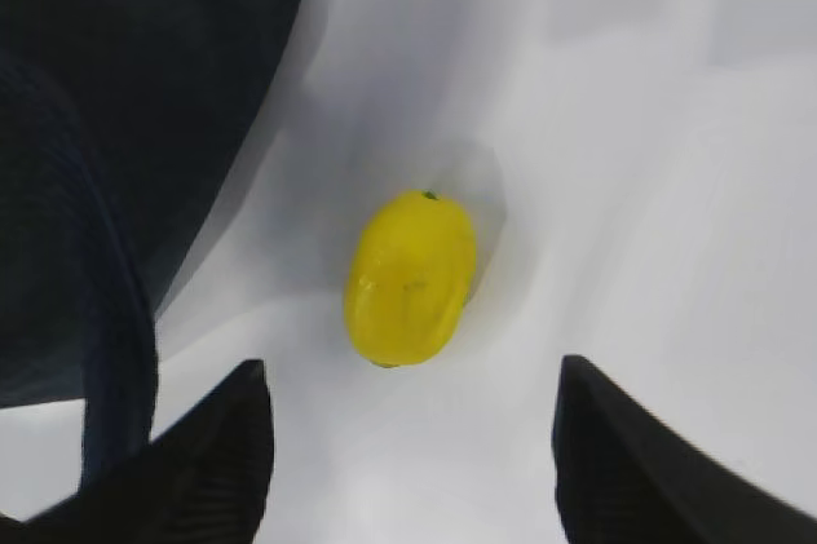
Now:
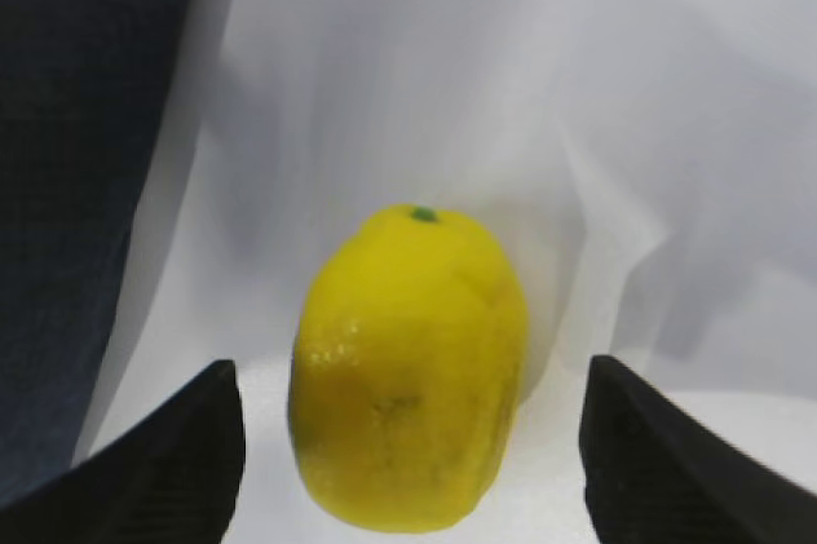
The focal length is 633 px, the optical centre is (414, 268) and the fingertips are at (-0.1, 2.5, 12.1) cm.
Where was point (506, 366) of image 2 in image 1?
[467, 274]
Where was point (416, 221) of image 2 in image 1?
[428, 199]
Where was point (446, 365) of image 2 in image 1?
[441, 270]
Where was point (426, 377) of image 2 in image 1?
[430, 274]
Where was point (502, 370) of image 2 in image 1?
[465, 275]
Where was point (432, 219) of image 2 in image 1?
[435, 198]
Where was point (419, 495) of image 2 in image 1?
[416, 336]
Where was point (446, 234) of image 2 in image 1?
[443, 207]
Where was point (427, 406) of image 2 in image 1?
[429, 288]
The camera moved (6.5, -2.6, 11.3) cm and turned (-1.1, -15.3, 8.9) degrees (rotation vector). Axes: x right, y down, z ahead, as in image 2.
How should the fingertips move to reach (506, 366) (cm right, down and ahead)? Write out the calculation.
In image 1: (467, 274)
Lens distortion: small
With the camera's turn undone = (467, 274) rotated by (1.1, 15.3, -8.9) degrees = (644, 239)
Parallax in x = 644 - 506 = 138 px
Pixels from centre = 644 - 414 = 230 px
Depth = (focal length * move right - pixels from centre * move ahead) / parallax = (633 * 6.5 - 230 * 11.3) / 138 = (4114.5 - 2599) / 138 = 1515.5 / 138 = 11.0 cm
Right of the camera = (x - centre x) * depth / focal length = (506 - 414) * 11.0 / 633 = 1.6 cm
Down from the camera = (y - centre y) * depth / focal length = (366 - 268) * 11.0 / 633 = 1.7 cm
Offset = (right, down, depth) - fingertips = (1.6, 1.7, 11.0) - (-0.1, 2.5, 12.1) = (1.7, -0.8, -1.1) cm
Between the fingers? maybe
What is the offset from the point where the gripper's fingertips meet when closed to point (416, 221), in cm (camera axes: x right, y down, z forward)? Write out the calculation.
In image 1: (428, 199)
Lens distortion: small
With the camera's turn undone = (428, 199) rotated by (1.1, 15.3, -8.9) degrees = (589, 169)
Parallax in x = 589 - 416 = 173 px
Pixels from centre = 589 - 414 = 175 px
Depth = (focal length * move right - pixels from centre * move ahead) / parallax = (633 * 6.5 - 175 * 11.3) / 173 = (4114.5 - 1977.5) / 173 = 2137 / 173 = 12.4 cm
Right of the camera = (x - centre x) * depth / focal length = (416 - 414) * 12.4 / 633 = 0.0 cm
Down from the camera = (y - centre y) * depth / focal length = (221 - 268) * 12.4 / 633 = -0.9 cm
Offset = (right, down, depth) - fingertips = (0.0, -0.9, 12.4) - (-0.1, 2.5, 12.1) = (0.1, -3.4, 0.3) cm
Between the fingers? no
